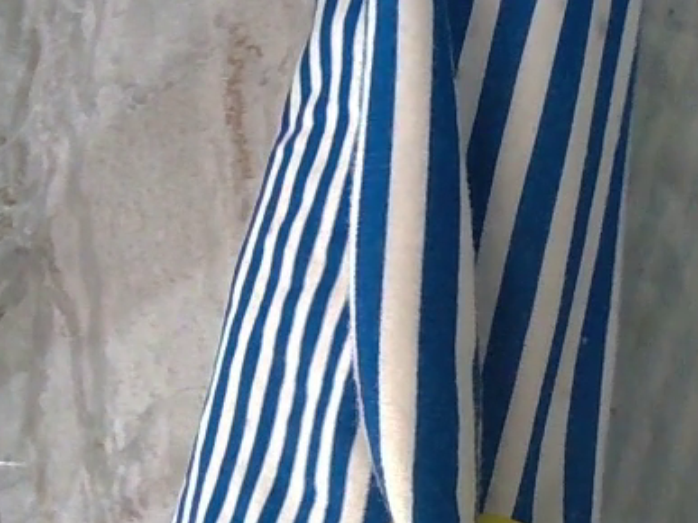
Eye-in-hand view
The image puts pixel (532, 26) at a depth of 10 centimetres.
In this image, the depth of pixel (693, 379) is roughly 14 centimetres.
Pixel (397, 289) is at a depth of 8 centimetres.
